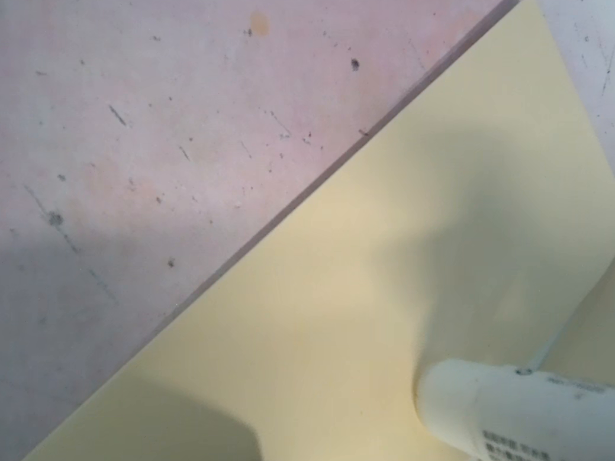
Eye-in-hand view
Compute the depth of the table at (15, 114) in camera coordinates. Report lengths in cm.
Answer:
8.0 centimeters.
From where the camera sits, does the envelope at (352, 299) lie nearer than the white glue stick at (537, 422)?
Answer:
No.
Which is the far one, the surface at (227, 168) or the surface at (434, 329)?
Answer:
The surface at (434, 329).
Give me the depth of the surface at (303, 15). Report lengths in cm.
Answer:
12.2 centimeters.
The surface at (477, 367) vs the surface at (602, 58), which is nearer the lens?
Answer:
The surface at (477, 367).
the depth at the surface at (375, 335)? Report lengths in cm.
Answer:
11.8 centimeters.
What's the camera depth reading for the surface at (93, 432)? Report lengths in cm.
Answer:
7.8 centimeters.
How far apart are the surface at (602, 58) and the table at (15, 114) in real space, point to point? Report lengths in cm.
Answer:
23.6 centimeters.
